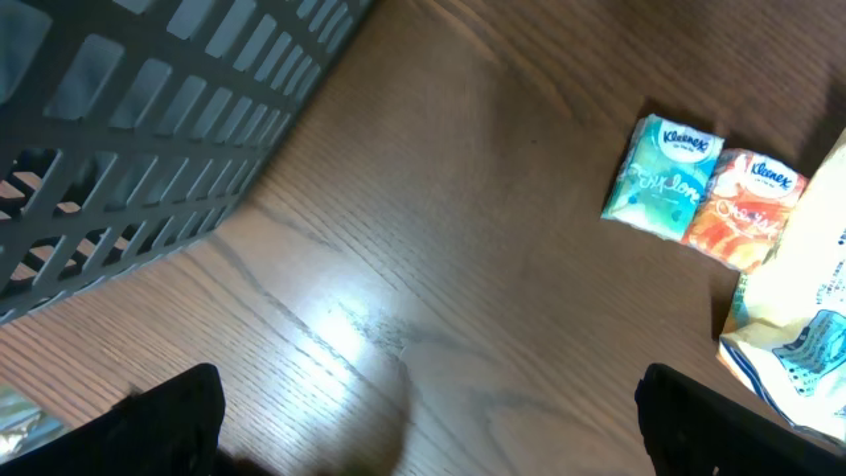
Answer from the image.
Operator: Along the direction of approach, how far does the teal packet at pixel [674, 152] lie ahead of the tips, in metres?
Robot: ~0.208 m
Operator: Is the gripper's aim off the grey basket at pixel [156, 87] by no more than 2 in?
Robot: nope
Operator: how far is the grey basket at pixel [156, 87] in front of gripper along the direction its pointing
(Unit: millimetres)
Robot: ~89 mm
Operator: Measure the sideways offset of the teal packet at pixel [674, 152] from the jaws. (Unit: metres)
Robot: right by 0.165 m
